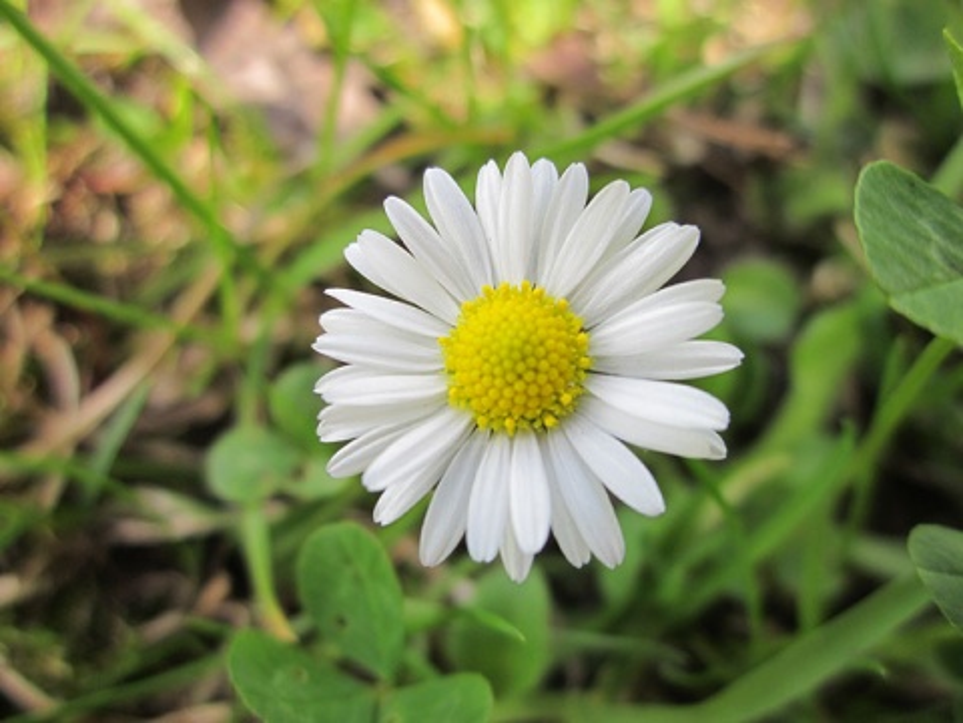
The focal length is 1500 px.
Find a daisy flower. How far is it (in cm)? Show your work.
Location: (522, 362)
Opposite edges: (374, 515), (687, 225)
Span in the image = √((687 − 374)² + (515 − 225)²) = 427 px
True span ≈ 2.3 cm
Distance = focal length × true span ÷ span in the image = 1500 × 2.3 ÷ 427 = 8.1 cm
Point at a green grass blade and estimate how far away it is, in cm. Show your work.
Location: (657, 103)
Opposite edges: (534, 157), (797, 43)
Span in the image = √((797 − 534)² + (157 − 43)²) = 287 px
True span ≈ 1.8 cm
Distance = focal length × true span ÷ span in the image = 1500 × 1.8 ÷ 287 = 9.4 cm
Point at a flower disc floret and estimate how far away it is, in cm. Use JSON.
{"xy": [516, 358], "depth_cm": 8.0}
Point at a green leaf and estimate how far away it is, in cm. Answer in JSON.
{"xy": [354, 595], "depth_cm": 8.7}
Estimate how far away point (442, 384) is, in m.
0.081
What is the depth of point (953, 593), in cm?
7.7
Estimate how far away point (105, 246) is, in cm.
11.7
